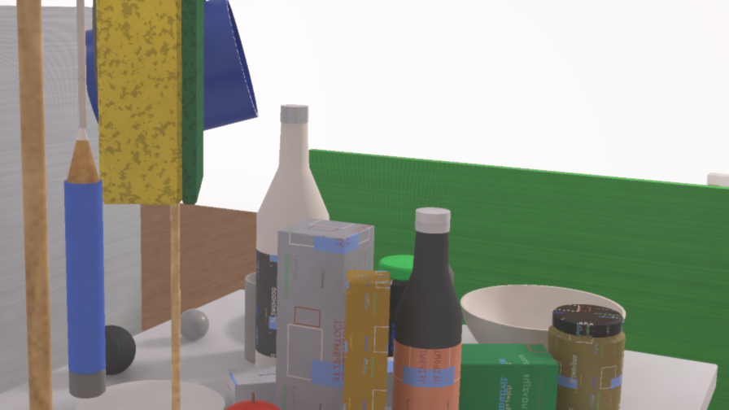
- Give the depth of the bottle at (428, 323) relative to the camera.
- 35.8 inches
- Give the depth of the point at (100, 330) relative to the camera.
- 15.8 inches
- Give the depth of the jar at (587, 356) relative to the camera.
- 40.8 inches
- Give the depth of the marker at (85, 273) relative to the camera.
- 15.5 inches
- Give the depth of the ball at (194, 324) relative to the camera.
- 49.7 inches
- Give the depth of the point at (125, 67) relative to the camera.
- 16.9 inches
- Estimate how far from the lens the point at (621, 341) is.
- 41.3 inches
